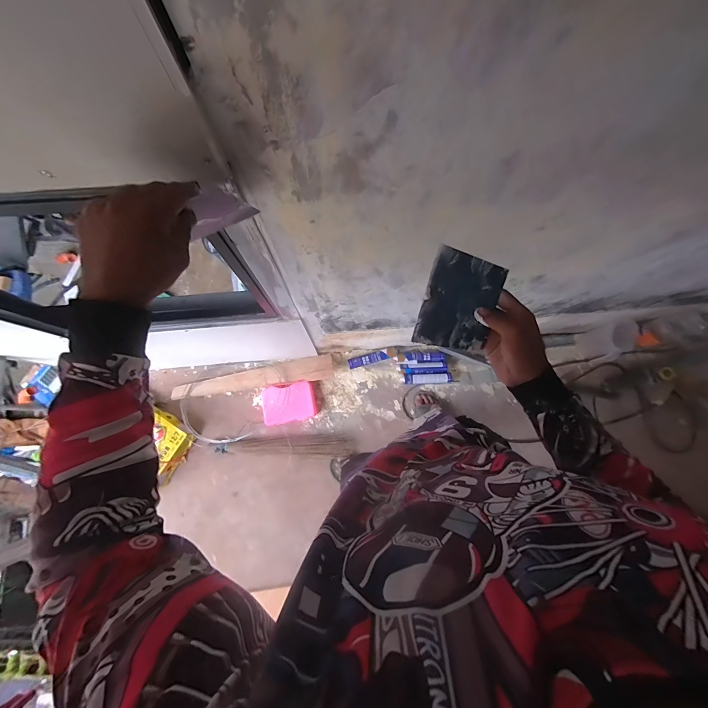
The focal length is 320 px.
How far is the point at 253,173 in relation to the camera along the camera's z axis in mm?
386

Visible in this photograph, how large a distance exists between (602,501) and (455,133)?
1.256 ft

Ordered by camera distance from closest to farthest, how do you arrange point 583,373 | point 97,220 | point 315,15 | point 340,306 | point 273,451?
point 315,15 → point 97,220 → point 340,306 → point 273,451 → point 583,373

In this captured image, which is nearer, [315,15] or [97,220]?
[315,15]

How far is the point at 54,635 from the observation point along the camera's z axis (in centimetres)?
22.1

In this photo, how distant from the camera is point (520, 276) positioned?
0.790 metres

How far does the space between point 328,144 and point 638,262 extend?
0.907 metres

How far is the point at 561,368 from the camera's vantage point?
1580 millimetres

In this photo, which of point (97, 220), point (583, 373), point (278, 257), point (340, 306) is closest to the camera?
point (97, 220)

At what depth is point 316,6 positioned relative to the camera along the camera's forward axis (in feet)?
0.770

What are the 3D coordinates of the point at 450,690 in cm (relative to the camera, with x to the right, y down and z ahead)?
(4.6, 16.1, 15.7)

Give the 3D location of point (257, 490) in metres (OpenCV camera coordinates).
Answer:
(-0.407, 0.574, 1.375)

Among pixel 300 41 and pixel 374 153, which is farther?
pixel 374 153

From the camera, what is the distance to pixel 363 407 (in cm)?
144.1

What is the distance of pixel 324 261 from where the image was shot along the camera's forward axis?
63.0 cm

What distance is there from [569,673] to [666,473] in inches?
80.67

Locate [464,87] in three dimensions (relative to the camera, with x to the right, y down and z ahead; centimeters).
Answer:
(10.6, -25.6, 30.6)

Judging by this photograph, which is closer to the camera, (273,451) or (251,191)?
(251,191)

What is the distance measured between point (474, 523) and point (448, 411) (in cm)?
124.9

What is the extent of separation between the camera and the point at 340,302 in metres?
0.850

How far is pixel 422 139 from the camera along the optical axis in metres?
0.361

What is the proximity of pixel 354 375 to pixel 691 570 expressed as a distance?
4.238ft

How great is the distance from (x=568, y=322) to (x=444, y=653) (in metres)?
1.635
